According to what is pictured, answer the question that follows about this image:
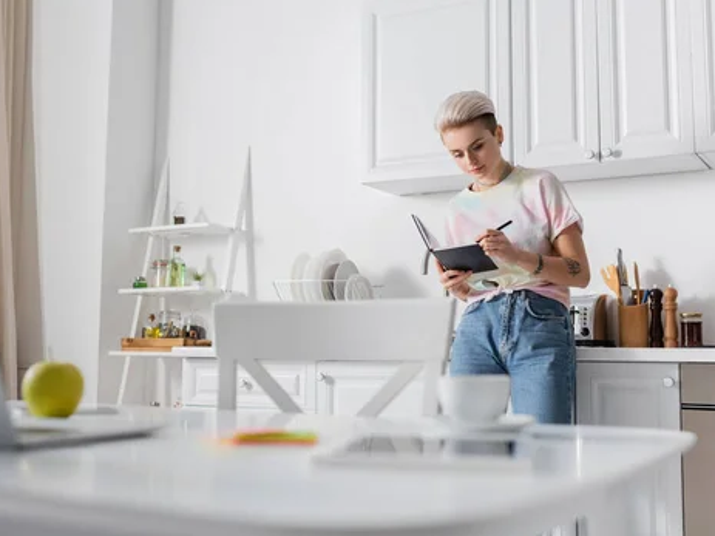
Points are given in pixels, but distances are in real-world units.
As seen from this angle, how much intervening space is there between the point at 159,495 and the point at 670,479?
228 centimetres

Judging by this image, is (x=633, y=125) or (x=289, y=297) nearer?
(x=633, y=125)

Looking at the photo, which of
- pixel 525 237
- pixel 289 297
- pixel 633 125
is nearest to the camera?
pixel 525 237

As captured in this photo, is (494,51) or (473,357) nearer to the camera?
(473,357)

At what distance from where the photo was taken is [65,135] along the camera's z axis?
13.1ft

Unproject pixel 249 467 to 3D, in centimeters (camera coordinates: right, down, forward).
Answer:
(-8, 16, 70)

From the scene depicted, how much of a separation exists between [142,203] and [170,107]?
1.58 ft

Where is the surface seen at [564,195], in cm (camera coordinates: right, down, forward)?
(53, -19, 231)

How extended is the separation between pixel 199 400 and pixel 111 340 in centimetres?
74

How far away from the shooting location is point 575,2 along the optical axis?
10.0 ft

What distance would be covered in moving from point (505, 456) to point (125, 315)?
11.2 feet

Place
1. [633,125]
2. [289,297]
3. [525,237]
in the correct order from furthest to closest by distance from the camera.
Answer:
[289,297]
[633,125]
[525,237]

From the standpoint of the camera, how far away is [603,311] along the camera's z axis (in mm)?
3135

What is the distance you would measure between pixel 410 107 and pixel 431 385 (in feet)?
6.36

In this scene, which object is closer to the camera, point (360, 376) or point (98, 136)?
point (360, 376)

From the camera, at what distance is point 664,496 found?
8.38 feet

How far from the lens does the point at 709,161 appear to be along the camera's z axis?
2.96 m

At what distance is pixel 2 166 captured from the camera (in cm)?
379

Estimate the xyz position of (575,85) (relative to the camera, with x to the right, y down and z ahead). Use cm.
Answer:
(73, -61, 304)

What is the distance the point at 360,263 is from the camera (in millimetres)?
3681

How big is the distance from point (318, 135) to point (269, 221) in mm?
433

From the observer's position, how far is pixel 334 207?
3779 mm

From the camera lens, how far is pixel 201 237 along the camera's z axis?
4060mm
